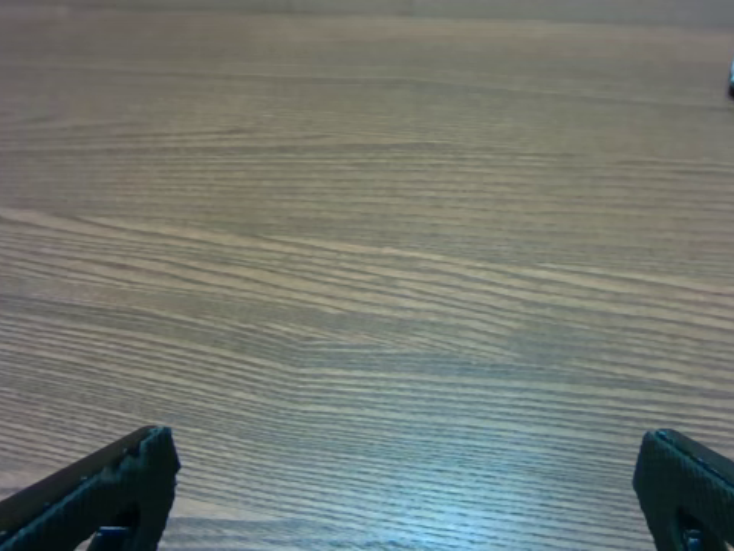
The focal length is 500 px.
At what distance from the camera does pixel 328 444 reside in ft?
0.764

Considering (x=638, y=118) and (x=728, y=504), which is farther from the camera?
(x=638, y=118)

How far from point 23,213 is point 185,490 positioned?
26.0 cm

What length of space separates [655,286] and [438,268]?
4.98 inches

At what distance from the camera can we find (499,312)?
27.3 centimetres

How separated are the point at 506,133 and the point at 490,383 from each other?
228mm

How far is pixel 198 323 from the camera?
289 mm

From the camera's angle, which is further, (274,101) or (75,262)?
(274,101)

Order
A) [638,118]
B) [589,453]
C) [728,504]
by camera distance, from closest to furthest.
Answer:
[728,504] → [589,453] → [638,118]

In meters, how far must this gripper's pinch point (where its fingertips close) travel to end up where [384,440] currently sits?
0.143

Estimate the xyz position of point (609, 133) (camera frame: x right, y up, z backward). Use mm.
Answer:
(193, 112, -378)

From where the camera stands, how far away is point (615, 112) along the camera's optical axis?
1.306 ft

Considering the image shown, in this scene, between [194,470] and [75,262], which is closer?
[194,470]

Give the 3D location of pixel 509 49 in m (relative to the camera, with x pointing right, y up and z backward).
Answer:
(0.146, 0.229, -0.492)

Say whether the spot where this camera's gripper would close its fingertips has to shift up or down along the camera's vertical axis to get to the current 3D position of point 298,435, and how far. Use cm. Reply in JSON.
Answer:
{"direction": "down", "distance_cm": 4.1}

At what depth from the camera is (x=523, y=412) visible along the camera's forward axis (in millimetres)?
232

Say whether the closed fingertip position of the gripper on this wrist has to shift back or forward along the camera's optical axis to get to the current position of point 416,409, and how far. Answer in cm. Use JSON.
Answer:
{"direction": "forward", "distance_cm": 14.5}

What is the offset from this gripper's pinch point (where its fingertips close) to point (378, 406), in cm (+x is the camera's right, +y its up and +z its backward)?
(-0.1, -2.9, -14.9)

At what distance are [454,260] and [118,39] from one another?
1.662ft

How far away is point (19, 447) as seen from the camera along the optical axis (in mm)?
248

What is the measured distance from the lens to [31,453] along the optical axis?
0.246 meters

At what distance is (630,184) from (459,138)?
133 mm

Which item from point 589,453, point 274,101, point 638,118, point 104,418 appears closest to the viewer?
point 589,453

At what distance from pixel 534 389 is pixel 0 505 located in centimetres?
21.8

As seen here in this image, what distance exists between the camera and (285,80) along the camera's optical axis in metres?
0.479

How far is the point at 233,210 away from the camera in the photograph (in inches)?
13.94

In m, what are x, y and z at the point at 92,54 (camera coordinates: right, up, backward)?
(-0.295, 0.239, -0.555)
